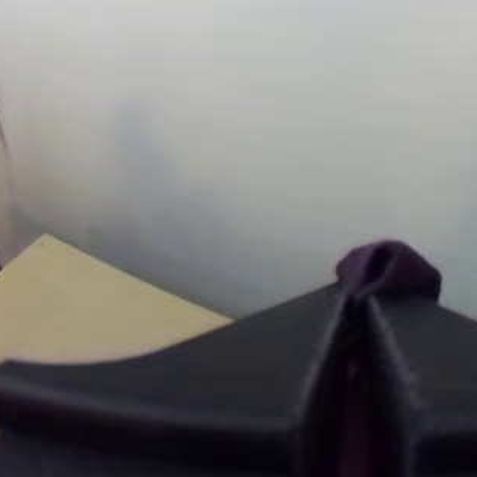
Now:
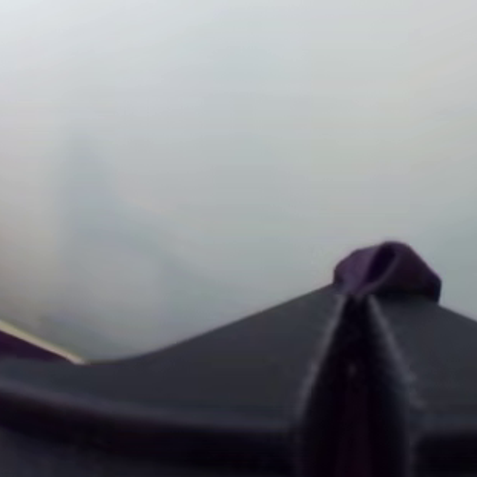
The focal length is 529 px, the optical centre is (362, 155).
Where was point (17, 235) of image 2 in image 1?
[68, 143]
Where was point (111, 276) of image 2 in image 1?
[166, 187]
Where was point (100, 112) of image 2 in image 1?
[166, 10]
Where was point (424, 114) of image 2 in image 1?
out of view
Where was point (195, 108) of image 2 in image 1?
[274, 5]
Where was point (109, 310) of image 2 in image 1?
[162, 224]
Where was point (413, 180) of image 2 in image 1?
out of view
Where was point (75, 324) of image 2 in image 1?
[124, 238]
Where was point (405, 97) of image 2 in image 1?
out of view
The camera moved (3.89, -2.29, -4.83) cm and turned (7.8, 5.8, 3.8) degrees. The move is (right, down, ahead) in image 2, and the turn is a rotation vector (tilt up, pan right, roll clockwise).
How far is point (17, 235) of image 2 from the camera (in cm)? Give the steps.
Same point in image 1: (68, 143)
Lens distortion: too large to triangulate
Depth ~ 84.5 cm
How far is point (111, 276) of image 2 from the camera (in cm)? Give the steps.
Same point in image 1: (166, 187)
Lens distortion: too large to triangulate
Depth ~ 78.1 cm
